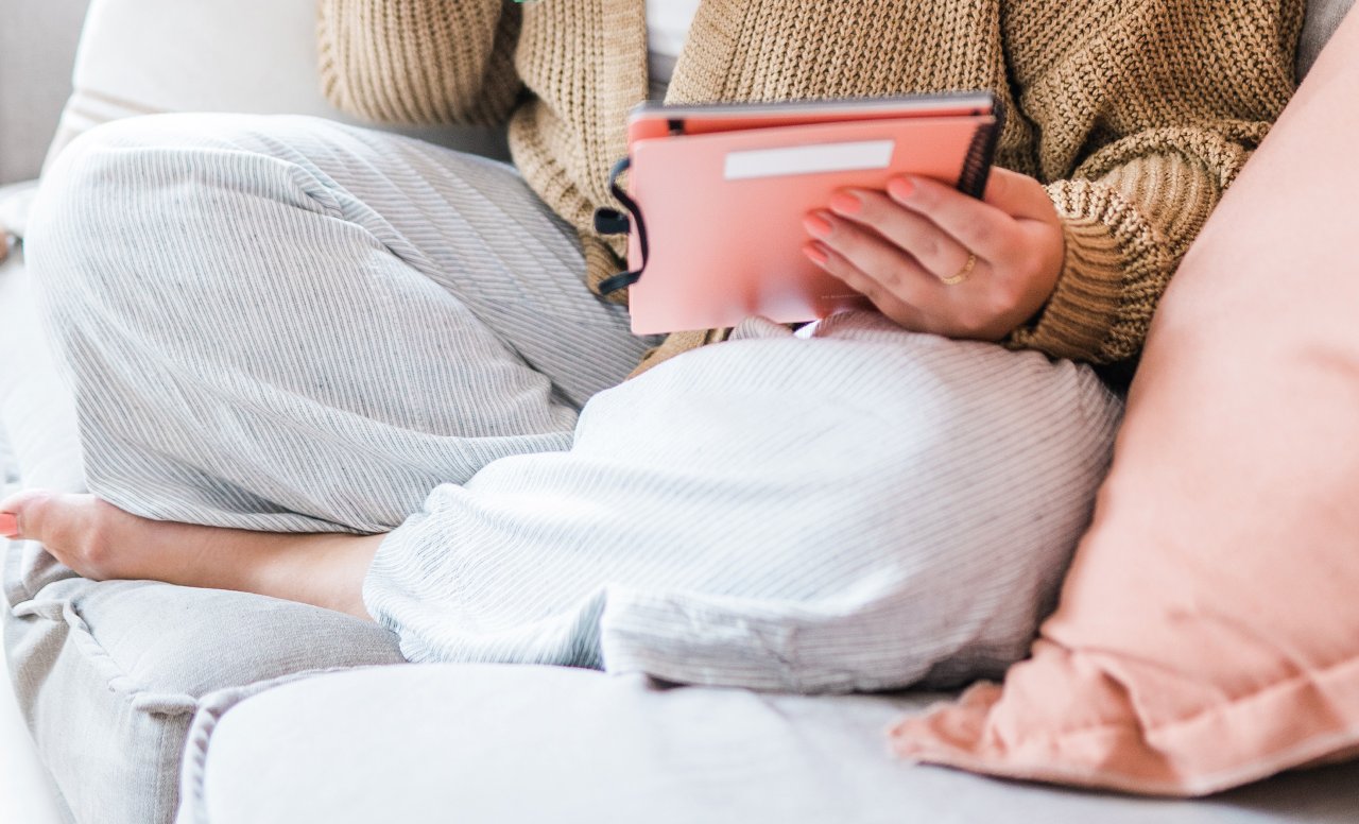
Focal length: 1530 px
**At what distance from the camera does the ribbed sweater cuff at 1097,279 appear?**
~91.9 centimetres

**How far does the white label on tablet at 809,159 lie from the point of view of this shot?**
~82.8 centimetres

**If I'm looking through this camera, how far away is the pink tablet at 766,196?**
~85.7 centimetres

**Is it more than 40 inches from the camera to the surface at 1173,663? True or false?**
false

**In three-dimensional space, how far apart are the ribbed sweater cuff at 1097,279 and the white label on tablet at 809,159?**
~21.0 centimetres

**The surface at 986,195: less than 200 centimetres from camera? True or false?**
true

